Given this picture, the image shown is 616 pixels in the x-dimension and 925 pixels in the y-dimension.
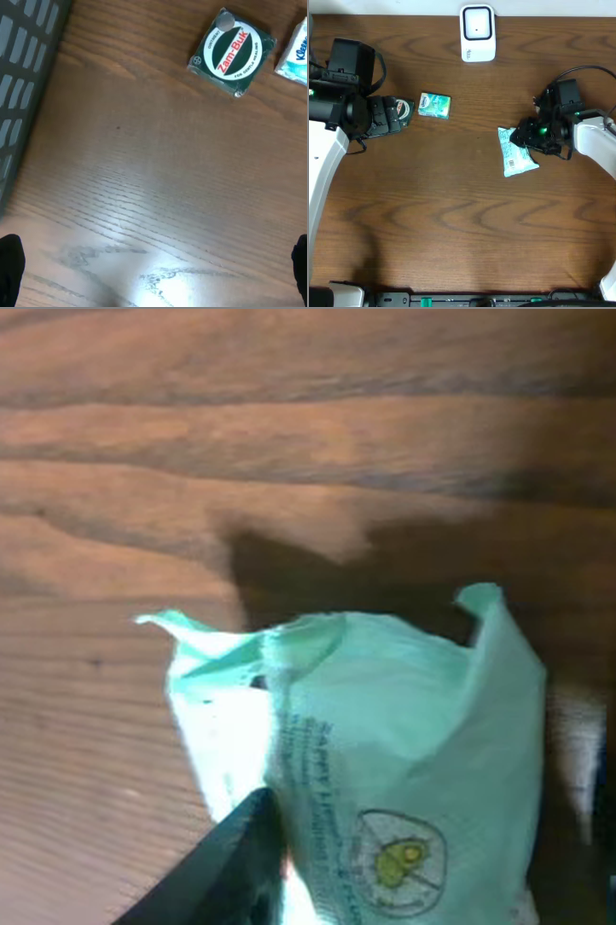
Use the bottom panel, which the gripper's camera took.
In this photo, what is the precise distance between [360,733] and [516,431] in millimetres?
48

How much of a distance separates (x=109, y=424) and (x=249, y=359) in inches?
1.61

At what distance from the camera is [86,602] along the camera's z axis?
160 millimetres

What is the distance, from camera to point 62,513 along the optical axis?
0.510 ft

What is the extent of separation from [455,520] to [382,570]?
0.054 ft

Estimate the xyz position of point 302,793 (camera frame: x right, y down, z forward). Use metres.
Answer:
(0.000, 0.023, 0.084)

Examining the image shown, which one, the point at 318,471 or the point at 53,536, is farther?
the point at 53,536

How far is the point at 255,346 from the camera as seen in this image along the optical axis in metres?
0.109

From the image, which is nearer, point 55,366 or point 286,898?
point 286,898

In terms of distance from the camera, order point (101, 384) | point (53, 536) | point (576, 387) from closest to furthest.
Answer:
point (576, 387), point (101, 384), point (53, 536)

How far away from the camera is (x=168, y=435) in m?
0.127

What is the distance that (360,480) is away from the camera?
0.103 meters

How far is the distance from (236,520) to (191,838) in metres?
0.085

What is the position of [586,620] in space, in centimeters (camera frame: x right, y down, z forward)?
(4.1, 0.0, 8.6)

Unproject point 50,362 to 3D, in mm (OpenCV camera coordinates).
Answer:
(-54, -55, 143)

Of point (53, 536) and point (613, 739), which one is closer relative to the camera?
point (613, 739)

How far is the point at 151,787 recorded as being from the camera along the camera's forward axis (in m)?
0.166

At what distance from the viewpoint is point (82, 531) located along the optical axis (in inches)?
6.01

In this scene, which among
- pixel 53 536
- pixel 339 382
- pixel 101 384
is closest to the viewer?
pixel 339 382

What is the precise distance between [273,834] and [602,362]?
0.260 ft

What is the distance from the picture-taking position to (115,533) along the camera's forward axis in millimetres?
146

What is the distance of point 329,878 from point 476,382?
7.3 centimetres

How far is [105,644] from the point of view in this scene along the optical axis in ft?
0.525
